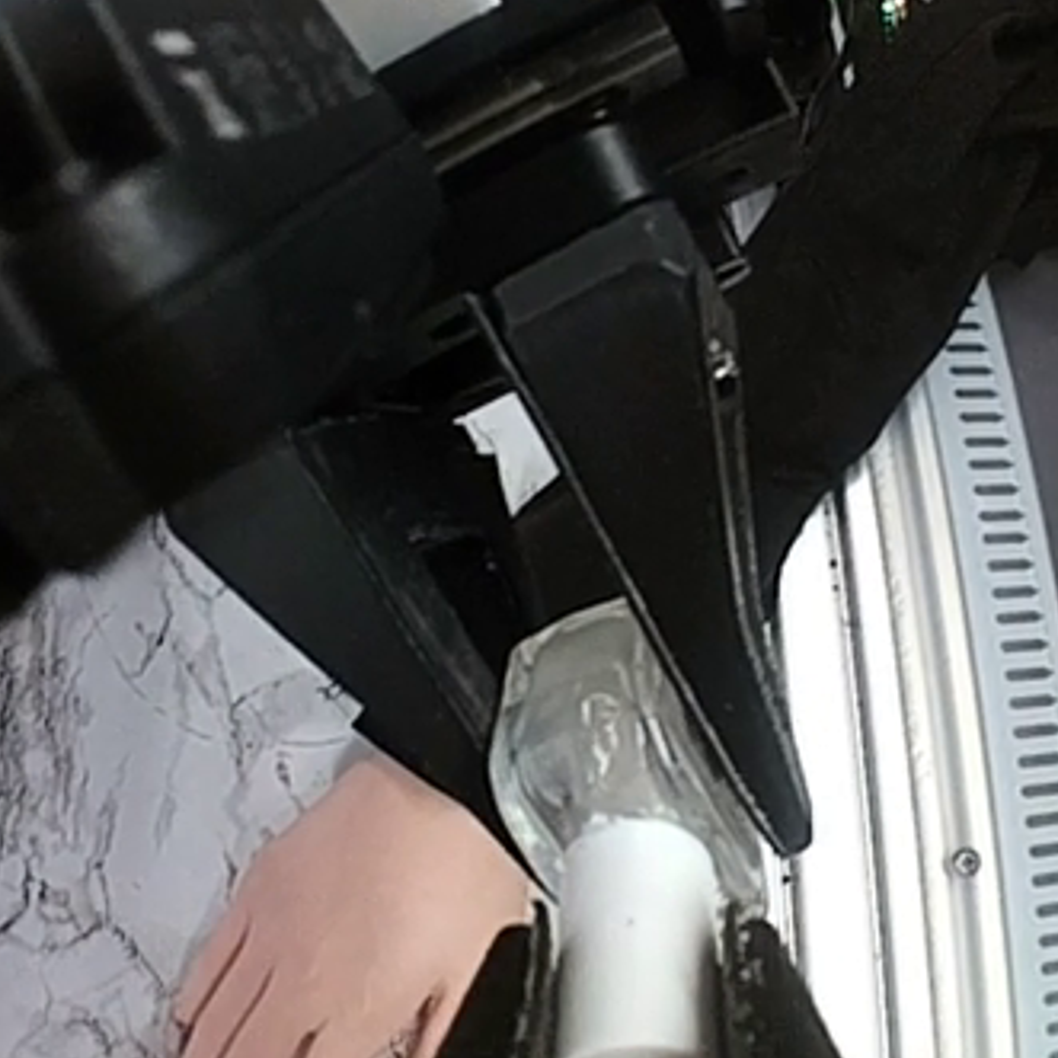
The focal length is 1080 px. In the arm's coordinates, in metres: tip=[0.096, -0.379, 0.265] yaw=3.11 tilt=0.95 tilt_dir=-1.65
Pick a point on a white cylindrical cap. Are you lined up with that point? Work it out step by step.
White cylindrical cap: pixel (640, 954)
Where the gripper would land if lowered straight down: (591, 970)
Gap right in the picture ≈ 0.000 m
Gap up in the picture ≈ 0.002 m
Picture right, in the arm's axes = (cos(yaw), sin(yaw)) = (cos(3.11), sin(3.11)) = (-1.000, 0.032)
Picture up, in the arm's axes = (-sin(yaw), cos(yaw)) = (-0.032, -1.000)
Move = gap right * picture right + gap up * picture up = 0.000 * (-1.000, 0.032) + 0.002 * (-0.032, -1.000) = (0.000, -0.002) m
Goal = tip + move = (0.096, -0.379) + (0.000, -0.002) = (0.096, -0.381) m
Distance to move = sqrt(0.000^2 + (-0.002)^2) = 0.002 m
Lined up (within 0.02 m)? 0.002 < 0.02, so yes
